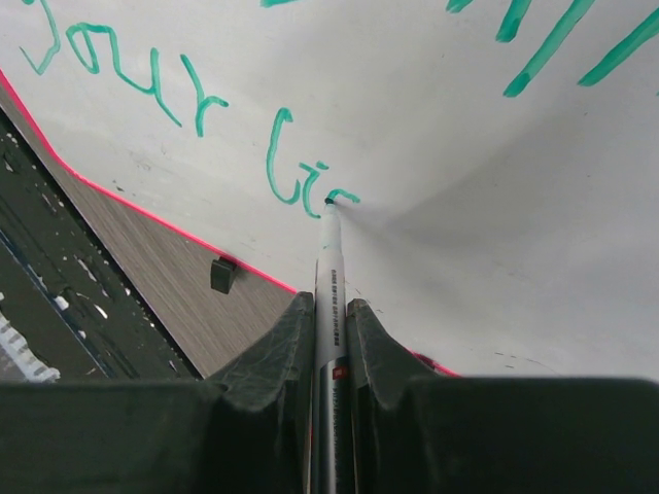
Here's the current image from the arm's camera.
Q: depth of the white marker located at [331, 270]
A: The z-distance from the camera to the white marker located at [331, 270] is 14.4 cm.
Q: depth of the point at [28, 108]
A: The z-distance from the camera to the point at [28, 108] is 24.9 cm.
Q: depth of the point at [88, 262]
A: The z-distance from the camera to the point at [88, 262] is 34.2 cm.
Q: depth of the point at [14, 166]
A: The z-distance from the camera to the point at [14, 166] is 33.7 cm.
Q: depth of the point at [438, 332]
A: The z-distance from the camera to the point at [438, 332] is 24.2 cm.
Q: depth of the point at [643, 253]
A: The z-distance from the camera to the point at [643, 253] is 13.1 cm.
